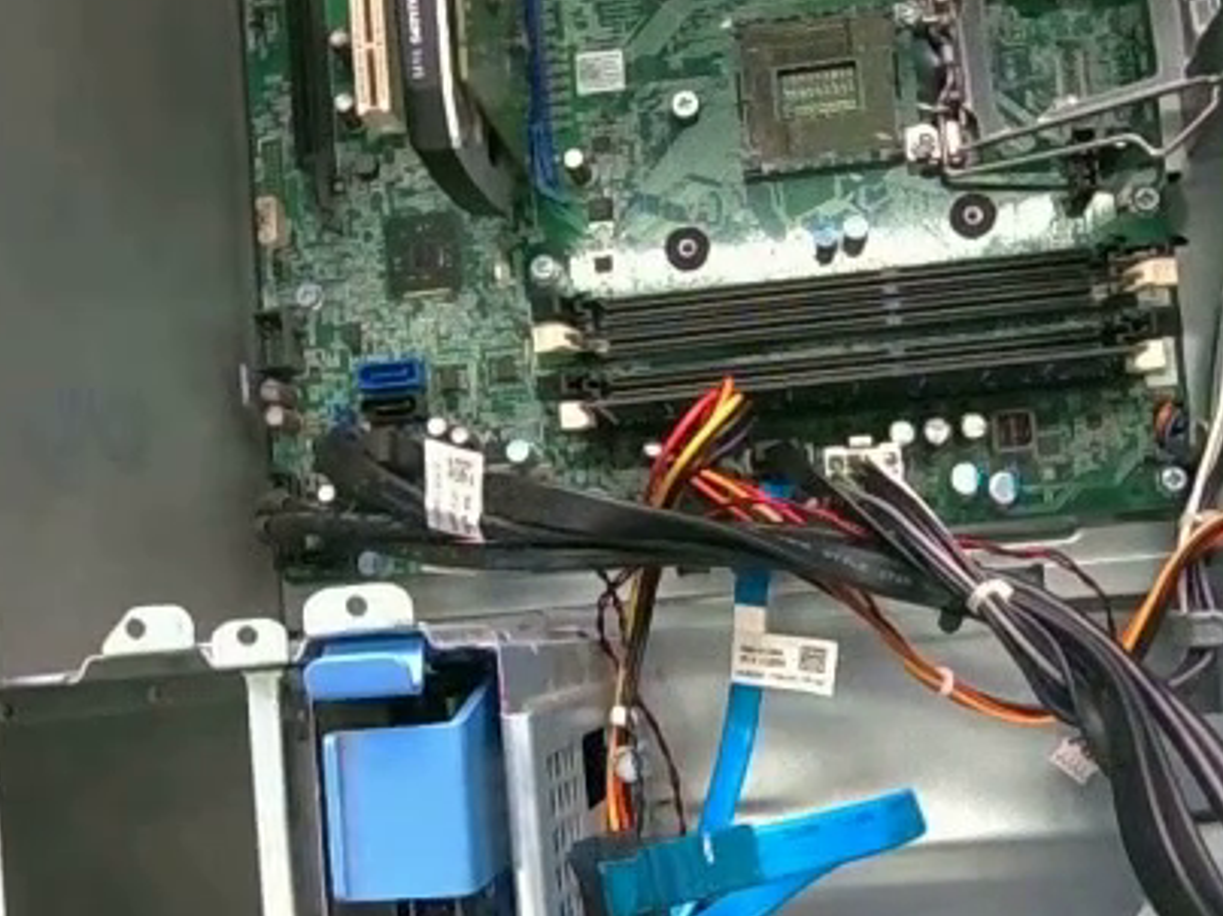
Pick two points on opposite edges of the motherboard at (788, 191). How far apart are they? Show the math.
Actual span ~ 24.6 cm
Opposite edges: (256, 191), (1175, 191)
Span in pixels = 1175 - 256 = 919 px
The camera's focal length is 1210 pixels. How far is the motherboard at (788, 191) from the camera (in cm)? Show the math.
Depth = focal length * actual span / span in pixels = 1210 * 24.6 / 919 = 32.4 cm
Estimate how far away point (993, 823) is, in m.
0.324
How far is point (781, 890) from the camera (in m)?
0.227
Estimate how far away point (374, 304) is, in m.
0.328
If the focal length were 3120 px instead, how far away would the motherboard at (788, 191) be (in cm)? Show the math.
Depth = focal length * actual span / span in pixels = 3120 * 24.6 / 919 = 83.5 cm
